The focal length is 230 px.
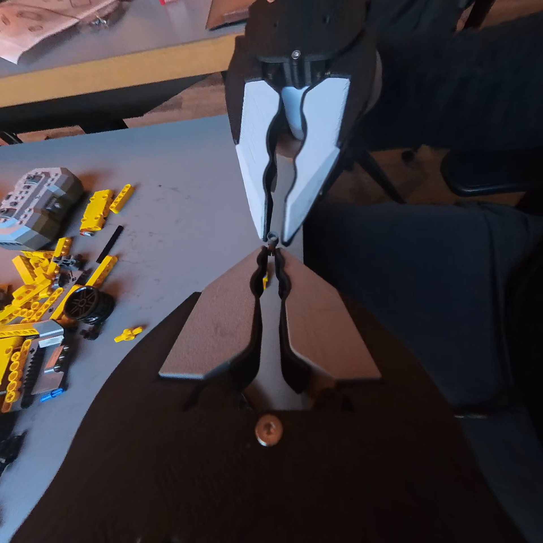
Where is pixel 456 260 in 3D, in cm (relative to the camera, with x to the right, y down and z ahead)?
(21.8, -1.2, 26.8)

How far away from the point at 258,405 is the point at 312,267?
215 mm

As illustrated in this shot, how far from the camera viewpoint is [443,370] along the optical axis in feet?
0.780

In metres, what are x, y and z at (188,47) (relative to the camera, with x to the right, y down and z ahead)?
(-0.096, -0.257, 0.261)

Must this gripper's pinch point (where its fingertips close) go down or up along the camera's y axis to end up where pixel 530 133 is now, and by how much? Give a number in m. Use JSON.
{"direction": "up", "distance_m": 0.121}

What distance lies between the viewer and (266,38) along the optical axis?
0.141m

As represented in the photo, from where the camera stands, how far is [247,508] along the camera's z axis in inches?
1.57

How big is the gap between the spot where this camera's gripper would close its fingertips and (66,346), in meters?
0.193

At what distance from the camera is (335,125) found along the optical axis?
0.439 ft

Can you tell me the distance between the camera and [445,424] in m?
0.054

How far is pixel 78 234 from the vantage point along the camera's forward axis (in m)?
0.262

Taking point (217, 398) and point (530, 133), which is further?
point (530, 133)

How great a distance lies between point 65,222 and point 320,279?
0.325 metres

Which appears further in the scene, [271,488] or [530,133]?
[530,133]

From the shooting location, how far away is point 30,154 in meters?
0.359

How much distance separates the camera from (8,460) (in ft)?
0.529

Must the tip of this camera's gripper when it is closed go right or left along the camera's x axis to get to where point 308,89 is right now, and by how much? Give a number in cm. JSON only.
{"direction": "right", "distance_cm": 2.3}

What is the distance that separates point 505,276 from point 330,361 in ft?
0.977

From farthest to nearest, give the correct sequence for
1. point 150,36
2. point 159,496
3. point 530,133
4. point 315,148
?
point 150,36 > point 530,133 > point 315,148 > point 159,496

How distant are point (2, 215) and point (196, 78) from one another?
285 millimetres

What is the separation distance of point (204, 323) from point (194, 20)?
39.6 centimetres

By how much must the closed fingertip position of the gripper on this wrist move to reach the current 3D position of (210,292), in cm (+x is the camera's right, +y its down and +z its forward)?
(-2.5, 2.4, -5.7)

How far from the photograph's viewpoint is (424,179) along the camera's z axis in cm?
103.8

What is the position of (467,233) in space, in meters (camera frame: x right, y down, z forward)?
(0.241, -0.047, 0.279)

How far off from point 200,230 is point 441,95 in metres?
0.264

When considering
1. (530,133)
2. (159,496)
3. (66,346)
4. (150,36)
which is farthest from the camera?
(150,36)

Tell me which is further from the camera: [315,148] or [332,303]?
[315,148]
